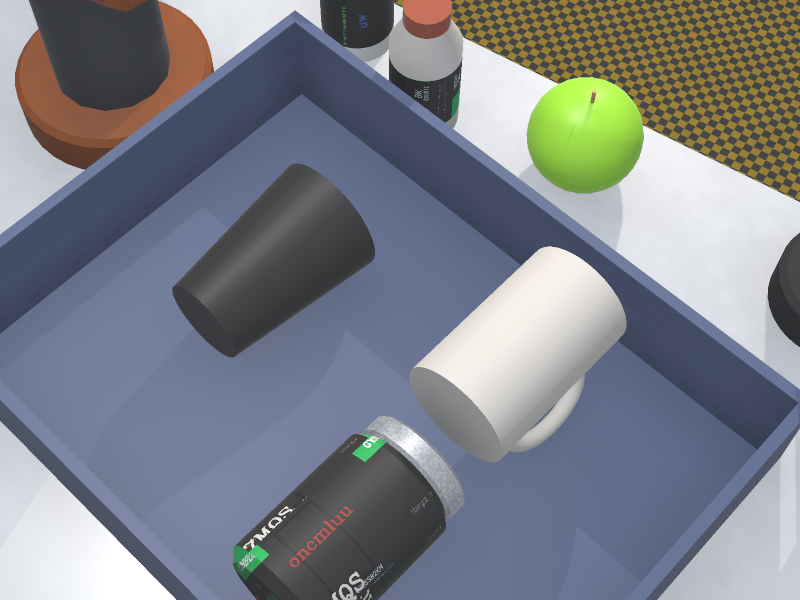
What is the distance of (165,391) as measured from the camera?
2.539 ft

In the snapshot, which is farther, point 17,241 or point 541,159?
point 541,159

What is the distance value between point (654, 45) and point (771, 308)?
1032 mm

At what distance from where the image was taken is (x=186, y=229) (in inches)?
32.71

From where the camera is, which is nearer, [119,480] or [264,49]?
[119,480]

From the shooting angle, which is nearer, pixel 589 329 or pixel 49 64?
pixel 589 329

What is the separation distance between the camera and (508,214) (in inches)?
31.00

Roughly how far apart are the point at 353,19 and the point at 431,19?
97 mm

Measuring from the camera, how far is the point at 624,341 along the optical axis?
78.7 cm

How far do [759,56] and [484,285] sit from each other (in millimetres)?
1087

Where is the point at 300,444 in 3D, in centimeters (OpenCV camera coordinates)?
(-5.8, 8.4, 75.7)

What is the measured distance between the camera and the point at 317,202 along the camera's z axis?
752mm

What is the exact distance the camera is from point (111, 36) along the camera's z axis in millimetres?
781

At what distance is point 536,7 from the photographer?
179.7cm

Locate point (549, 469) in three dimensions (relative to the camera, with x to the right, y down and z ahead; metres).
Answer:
(0.087, 0.098, 0.750)

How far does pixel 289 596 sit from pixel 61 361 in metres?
0.233

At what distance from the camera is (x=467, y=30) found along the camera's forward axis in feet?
5.825
